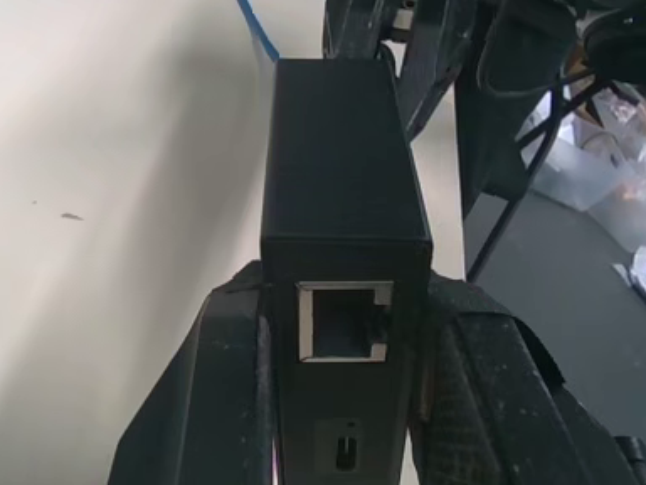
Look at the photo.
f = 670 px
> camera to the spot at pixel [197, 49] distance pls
Approx. 0.340 meters
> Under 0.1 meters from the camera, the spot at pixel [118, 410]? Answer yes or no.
No
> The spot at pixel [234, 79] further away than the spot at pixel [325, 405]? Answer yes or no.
Yes
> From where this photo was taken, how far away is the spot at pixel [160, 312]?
Approx. 0.214 meters
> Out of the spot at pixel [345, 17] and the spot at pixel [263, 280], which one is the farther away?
The spot at pixel [345, 17]
